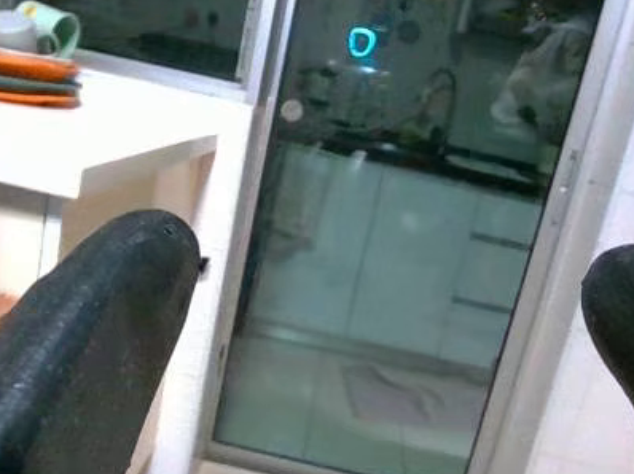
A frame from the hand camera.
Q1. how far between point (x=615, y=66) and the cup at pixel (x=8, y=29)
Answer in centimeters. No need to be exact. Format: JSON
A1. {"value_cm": 98}

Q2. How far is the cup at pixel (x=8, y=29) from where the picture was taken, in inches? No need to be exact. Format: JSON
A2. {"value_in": 35}

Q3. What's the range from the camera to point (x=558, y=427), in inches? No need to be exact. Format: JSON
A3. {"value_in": 47}

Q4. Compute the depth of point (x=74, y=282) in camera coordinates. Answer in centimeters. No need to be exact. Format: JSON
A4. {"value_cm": 7}

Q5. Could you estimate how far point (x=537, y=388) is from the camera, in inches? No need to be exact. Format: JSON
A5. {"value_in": 48}

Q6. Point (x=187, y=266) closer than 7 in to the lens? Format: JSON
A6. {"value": true}

